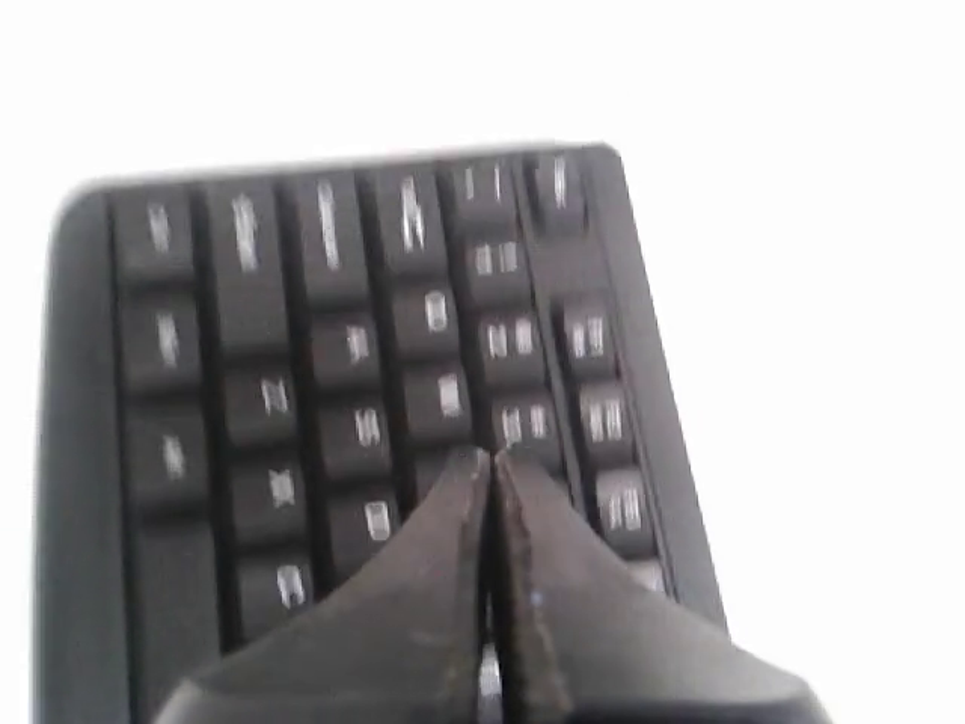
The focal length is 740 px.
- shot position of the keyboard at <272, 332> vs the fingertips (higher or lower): higher
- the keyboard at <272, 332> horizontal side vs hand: left
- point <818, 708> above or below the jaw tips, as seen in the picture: below
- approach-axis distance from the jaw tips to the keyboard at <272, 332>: 0.055 m
